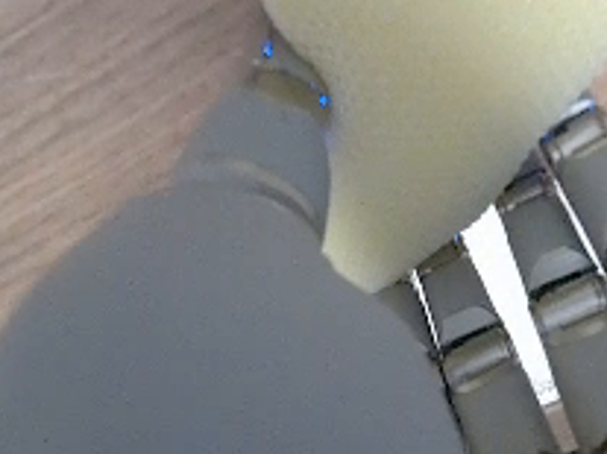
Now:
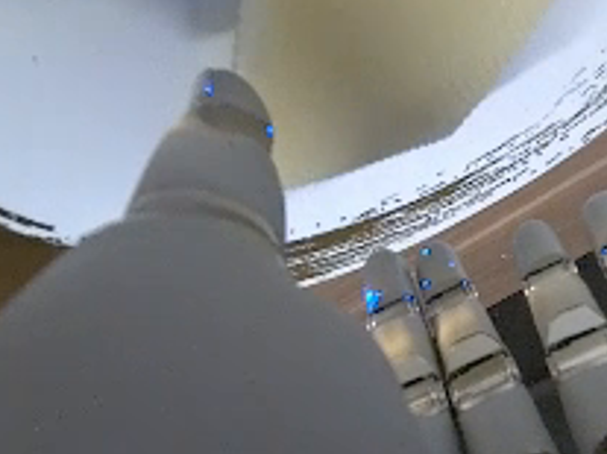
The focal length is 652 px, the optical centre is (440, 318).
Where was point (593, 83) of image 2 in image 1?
hidden
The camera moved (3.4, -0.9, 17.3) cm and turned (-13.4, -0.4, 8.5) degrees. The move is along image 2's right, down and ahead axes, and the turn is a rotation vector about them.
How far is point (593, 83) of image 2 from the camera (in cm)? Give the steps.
Match in image 1: hidden, so can't triangulate
Estimated depth ≈ 24.3 cm
